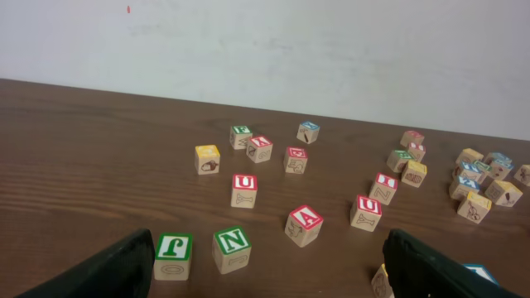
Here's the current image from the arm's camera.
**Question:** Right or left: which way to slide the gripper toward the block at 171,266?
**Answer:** Left, that's it.

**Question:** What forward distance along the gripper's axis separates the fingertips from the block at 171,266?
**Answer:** Estimated 9.7 centimeters.

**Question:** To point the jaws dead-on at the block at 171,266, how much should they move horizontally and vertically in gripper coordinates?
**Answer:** It's 8.3 centimeters left and 12.5 centimeters down in the gripper's frame.

